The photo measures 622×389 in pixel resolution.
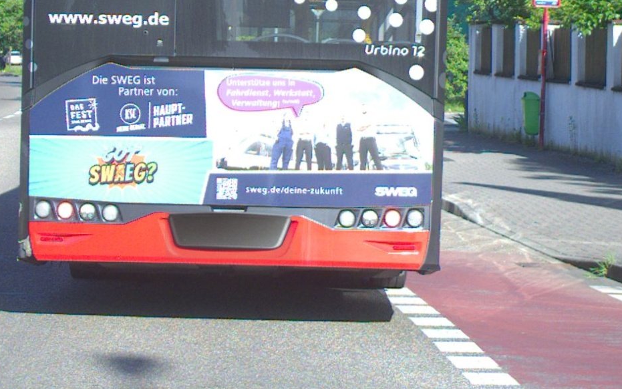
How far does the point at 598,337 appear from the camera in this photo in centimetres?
1428

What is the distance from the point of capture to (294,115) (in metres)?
13.3

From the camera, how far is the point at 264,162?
1324cm

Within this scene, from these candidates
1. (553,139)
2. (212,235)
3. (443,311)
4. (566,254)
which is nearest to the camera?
(212,235)

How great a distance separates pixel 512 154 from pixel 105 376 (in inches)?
1011

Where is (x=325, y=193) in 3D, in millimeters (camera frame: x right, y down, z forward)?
(85, -4, 13271)

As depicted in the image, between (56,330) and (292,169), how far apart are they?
1.77 meters

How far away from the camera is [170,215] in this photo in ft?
43.6

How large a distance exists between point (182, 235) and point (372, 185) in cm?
114

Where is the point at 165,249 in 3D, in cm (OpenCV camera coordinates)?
(-85, 32, 1331)

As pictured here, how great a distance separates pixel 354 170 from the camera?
13.3 meters

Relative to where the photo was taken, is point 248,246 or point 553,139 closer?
point 248,246

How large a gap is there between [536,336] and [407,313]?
1413mm

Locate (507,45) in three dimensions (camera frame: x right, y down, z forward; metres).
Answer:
(3.95, -2.97, 46.06)

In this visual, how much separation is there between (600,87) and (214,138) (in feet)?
79.0

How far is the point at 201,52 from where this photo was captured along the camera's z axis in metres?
13.3

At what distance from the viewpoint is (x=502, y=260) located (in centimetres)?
1997

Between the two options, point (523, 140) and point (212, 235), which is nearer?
point (212, 235)

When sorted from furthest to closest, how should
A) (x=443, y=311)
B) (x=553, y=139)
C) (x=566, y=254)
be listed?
(x=553, y=139) > (x=566, y=254) > (x=443, y=311)

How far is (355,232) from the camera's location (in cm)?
1332

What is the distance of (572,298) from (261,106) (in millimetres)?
4384

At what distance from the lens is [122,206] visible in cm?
1330

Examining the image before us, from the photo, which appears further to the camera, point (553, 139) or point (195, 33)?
point (553, 139)
